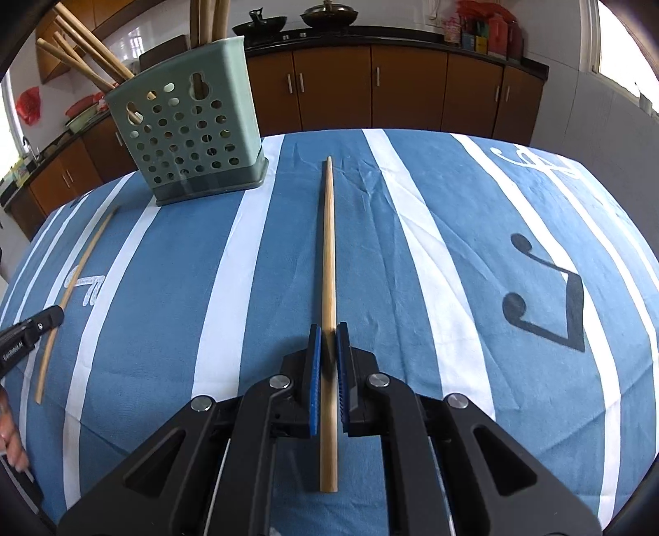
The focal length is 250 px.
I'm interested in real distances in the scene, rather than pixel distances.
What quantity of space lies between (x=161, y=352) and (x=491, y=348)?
7.80 inches

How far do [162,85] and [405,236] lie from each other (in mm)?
231

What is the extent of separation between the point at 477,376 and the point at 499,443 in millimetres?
73

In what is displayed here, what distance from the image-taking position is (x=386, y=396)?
0.232 ft

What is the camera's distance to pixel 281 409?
0.071 meters

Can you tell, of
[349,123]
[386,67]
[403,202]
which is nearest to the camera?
[403,202]

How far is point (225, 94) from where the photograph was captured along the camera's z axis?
153 mm

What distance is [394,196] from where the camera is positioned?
207 mm

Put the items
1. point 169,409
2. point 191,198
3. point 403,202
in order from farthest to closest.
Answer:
point 191,198 > point 403,202 > point 169,409

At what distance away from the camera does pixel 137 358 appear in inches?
4.90

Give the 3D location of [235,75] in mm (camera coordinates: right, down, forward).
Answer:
(-73, -150, 146)

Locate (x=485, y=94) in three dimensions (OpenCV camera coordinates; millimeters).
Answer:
(906, -1007, 1006)

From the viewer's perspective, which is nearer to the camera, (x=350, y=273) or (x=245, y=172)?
(x=350, y=273)

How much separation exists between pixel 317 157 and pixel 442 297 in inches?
7.73

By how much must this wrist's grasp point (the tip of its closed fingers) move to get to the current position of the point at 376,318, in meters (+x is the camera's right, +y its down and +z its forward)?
(0.025, -0.009, 0.009)

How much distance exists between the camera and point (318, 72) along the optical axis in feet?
3.237

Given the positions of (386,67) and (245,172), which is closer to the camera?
(245,172)

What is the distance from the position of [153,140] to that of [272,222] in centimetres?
14.7

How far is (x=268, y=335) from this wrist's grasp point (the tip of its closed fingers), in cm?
3.5

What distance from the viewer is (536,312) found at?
0.127 m

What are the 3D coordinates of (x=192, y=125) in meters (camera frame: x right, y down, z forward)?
(-0.117, -0.122, 0.170)

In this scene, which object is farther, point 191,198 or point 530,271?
point 191,198

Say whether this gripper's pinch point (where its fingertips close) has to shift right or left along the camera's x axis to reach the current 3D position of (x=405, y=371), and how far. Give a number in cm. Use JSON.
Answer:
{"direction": "right", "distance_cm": 3.8}

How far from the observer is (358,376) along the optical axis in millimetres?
86

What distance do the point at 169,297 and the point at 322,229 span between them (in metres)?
0.123

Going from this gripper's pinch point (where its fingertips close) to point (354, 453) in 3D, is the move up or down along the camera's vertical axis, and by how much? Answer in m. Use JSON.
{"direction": "down", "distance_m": 0.049}

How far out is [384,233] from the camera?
17.9cm
